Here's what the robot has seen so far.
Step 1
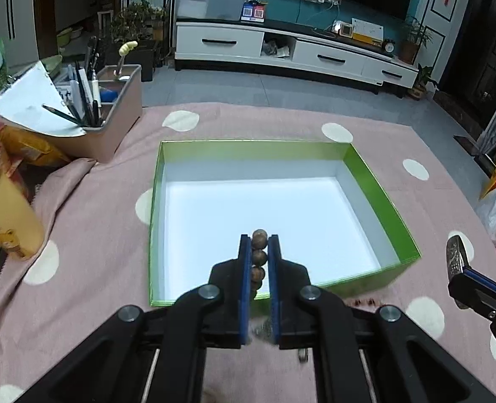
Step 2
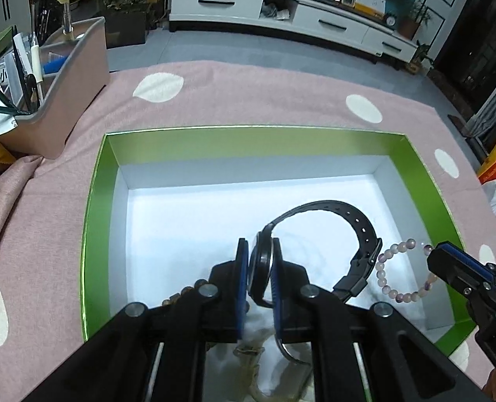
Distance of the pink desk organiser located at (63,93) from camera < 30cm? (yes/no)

Yes

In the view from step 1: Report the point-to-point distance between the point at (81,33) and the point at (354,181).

371.3cm

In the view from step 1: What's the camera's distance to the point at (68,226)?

28.4cm

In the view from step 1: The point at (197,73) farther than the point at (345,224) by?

128.9cm

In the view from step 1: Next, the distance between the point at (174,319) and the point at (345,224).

32.5cm

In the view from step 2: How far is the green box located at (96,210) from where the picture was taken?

12.4cm

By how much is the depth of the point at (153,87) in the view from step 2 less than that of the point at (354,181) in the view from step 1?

8.5cm

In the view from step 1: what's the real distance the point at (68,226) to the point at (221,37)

163.9cm

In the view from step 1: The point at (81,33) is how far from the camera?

231.3cm

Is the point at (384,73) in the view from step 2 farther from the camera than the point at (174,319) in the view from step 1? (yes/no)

Yes

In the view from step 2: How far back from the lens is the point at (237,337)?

6.6cm

